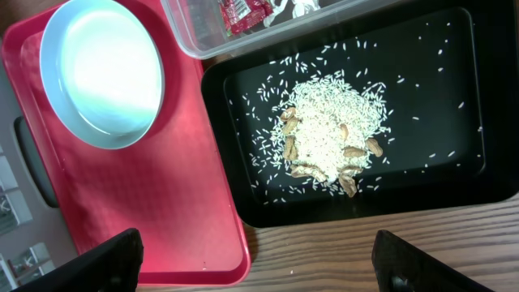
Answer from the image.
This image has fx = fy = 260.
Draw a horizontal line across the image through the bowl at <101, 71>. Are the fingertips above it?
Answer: No
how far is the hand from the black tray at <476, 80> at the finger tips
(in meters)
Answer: 0.272 meters
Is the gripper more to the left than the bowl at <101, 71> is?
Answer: No
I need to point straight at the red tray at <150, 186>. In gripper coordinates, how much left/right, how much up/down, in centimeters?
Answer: 15.3 centimeters left; 13.7 centimeters down
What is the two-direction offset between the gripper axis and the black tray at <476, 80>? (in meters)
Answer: 0.205 meters right; 0.025 meters up
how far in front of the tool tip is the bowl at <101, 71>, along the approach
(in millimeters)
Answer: 279 millimeters
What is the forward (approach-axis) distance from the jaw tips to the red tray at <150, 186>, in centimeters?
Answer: 24.2 centimeters
